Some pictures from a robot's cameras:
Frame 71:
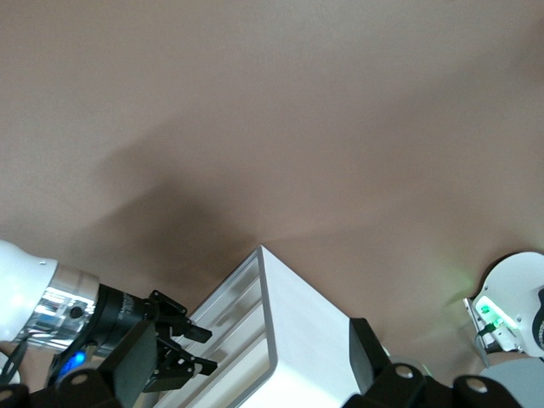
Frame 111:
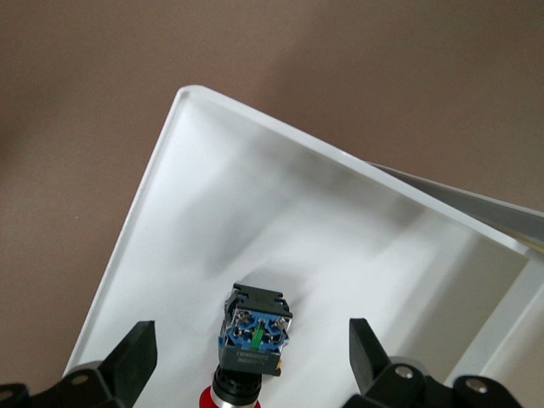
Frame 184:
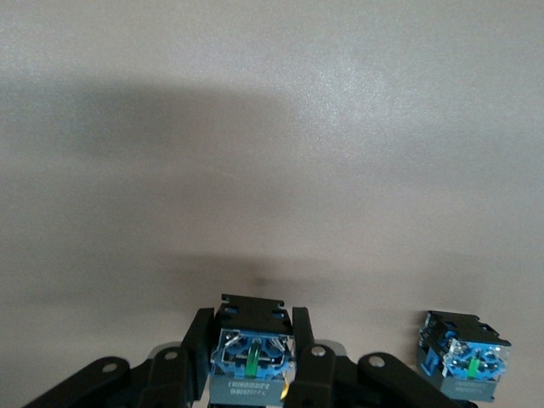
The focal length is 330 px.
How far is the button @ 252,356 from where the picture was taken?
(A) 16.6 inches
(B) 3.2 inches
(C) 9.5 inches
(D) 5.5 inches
(D) 5.5 inches

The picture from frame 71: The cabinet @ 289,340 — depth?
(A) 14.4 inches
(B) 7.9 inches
(A) 14.4 inches

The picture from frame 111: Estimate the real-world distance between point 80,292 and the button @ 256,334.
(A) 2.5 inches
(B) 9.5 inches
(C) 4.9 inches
(B) 9.5 inches

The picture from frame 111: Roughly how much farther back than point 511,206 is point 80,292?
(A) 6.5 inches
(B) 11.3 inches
(A) 6.5 inches

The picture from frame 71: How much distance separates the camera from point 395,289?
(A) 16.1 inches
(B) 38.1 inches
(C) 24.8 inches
(C) 24.8 inches

